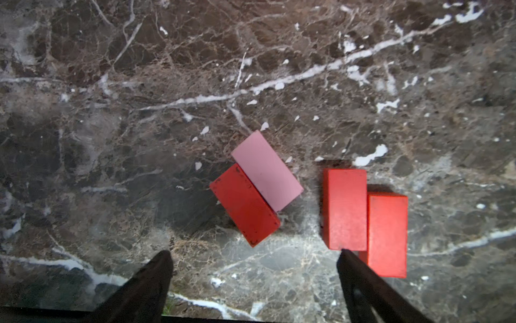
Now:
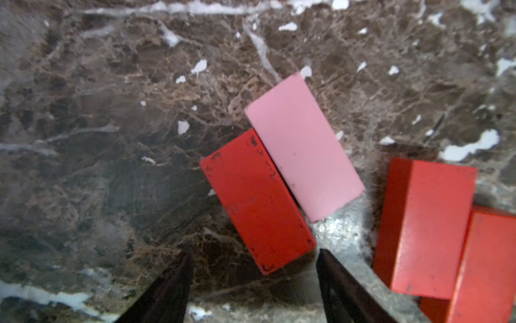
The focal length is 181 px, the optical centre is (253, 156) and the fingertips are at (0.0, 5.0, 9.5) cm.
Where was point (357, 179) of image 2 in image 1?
[299, 185]
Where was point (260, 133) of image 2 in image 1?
[240, 164]
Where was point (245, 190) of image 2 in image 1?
[235, 197]
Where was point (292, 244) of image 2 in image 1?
[266, 226]
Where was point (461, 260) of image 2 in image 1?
[368, 226]
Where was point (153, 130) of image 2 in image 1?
[181, 169]
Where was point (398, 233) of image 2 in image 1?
[328, 214]
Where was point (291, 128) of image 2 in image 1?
[257, 160]
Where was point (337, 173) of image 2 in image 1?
[286, 182]
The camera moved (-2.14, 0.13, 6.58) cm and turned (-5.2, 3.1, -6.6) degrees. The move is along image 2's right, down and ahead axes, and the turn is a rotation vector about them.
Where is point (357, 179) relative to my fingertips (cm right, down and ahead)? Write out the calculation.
Same point in image 1: (299, 185)
Lens distortion: small
With the camera's turn undone = (299, 185) rotated by (5.2, -3.1, 6.6) degrees = (286, 173)
Shift in x = 286 - 357 = -71 px
Pixels from centre = 286 - 253 = 33 px
Depth = (focal length · move right - pixels from centre · move ahead) / shift = (181 · (-2.14) - 33 · 6.58) / (-71) = (-387.34 - 217.14) / (-71) = -604.48 / (-71) = 8.5 cm
Right of the camera = (x - centre x) · depth / focal length = (357 - 253) · 8.5 / 181 = 4.9 cm
Down from the camera = (y - centre y) · depth / focal length = (179 - 156) · 8.5 / 181 = 1.1 cm
Offset = (right, down, depth) - fingertips = (4.9, 1.1, 8.5) - (0.0, 5.0, 9.5) = (4.9, -3.9, -1.0) cm
If I closed now, would that point be between the fingertips? no
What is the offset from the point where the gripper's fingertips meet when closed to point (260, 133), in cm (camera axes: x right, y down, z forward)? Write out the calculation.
Same point in image 1: (240, 164)
Lens distortion: small
With the camera's turn undone = (240, 164) rotated by (5.2, -3.1, 6.6) degrees = (230, 145)
Shift in x = 230 - 260 = -30 px
Pixels from centre = 230 - 253 = -23 px
Depth = (focal length · move right - pixels from centre · move ahead) / shift = (181 · (-2.14) - (-23) · 6.58) / (-30) = (-387.34 - (-151.34)) / (-30) = -236 / (-30) = 7.9 cm
Right of the camera = (x - centre x) · depth / focal length = (260 - 253) · 7.9 / 181 = 0.3 cm
Down from the camera = (y - centre y) · depth / focal length = (133 - 156) · 7.9 / 181 = -1.0 cm
Offset = (right, down, depth) - fingertips = (0.3, -1.0, 7.9) - (0.0, 5.0, 9.5) = (0.3, -6.0, -1.6) cm
If I closed now, would that point be between the fingertips? no
